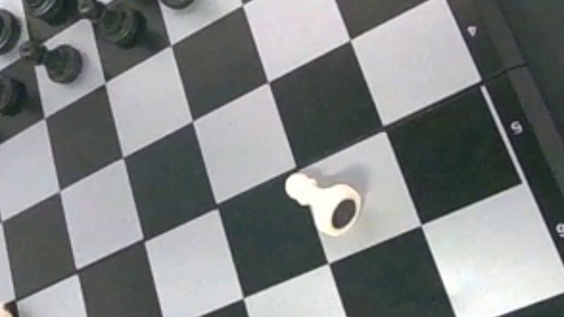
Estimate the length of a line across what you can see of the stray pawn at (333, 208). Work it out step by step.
Real size ~ 2.2 cm
Opposite edges: (289, 196), (358, 215)
Apparent size = sqrt((358 - 289)**2 + (215 - 196)**2) = 72 px
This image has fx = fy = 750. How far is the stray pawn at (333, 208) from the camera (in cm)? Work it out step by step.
Distance from the camera = focal length * real size / apparent size = 750 * 2.2 / 72 = 22.9 cm
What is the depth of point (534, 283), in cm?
20.4
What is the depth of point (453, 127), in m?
0.22
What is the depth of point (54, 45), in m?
0.30
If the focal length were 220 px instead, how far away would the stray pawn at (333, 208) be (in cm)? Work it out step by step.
Distance from the camera = focal length * real size / apparent size = 220 * 2.2 / 72 = 6.7 cm
